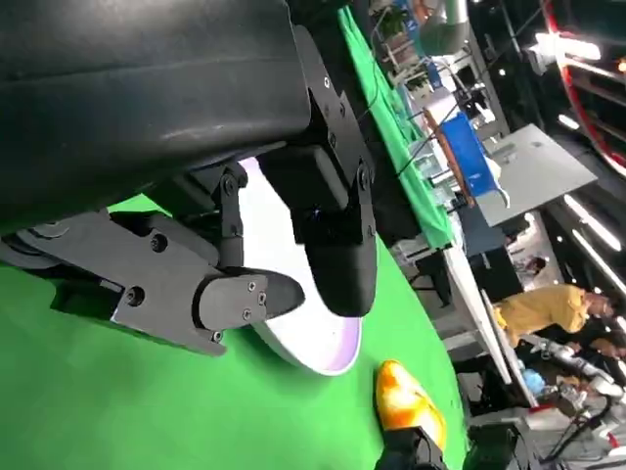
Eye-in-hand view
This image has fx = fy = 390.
Which is the more faraway one, pixel (286, 69) or the plate at pixel (314, 344)? Answer: plate at pixel (314, 344)
depth from camera for pixel (500, 115)
(in metres) No need to be exact. Digits only. Answer: 5.9
pixel (337, 266) further than 0.3m from cam
Write 1 for yes and 0 for no. Answer: 0
How far away does pixel (532, 98) sit from the point where this was shot, in metres? No need to be exact. Digits only. Answer: 5.7
Which is closer to the camera if you compare pixel (436, 393) and pixel (516, 313)? Answer: pixel (436, 393)
